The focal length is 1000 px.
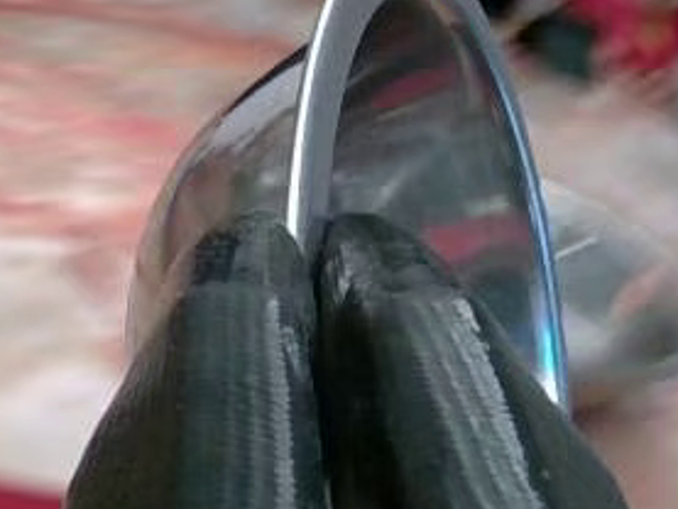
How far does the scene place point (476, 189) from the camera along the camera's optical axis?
19.7 centimetres

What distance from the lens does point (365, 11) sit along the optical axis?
12.7cm

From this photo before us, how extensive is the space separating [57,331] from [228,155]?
0.226 m

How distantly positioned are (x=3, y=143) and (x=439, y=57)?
315mm

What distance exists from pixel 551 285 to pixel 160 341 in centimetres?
14.2

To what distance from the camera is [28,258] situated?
36.3 cm

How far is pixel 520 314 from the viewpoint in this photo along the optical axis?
0.198 metres

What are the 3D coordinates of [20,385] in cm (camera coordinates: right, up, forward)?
(-9.7, -4.0, 29.7)

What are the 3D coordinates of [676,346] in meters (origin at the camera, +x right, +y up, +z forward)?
(0.127, -0.034, 0.399)

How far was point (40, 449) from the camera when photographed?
276mm

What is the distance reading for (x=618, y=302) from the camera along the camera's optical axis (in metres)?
0.433

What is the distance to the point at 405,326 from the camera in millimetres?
73

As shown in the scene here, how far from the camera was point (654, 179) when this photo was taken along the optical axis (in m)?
0.779

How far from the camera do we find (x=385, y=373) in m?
0.070

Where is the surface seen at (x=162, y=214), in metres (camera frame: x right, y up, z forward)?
(-0.025, 0.006, 0.139)
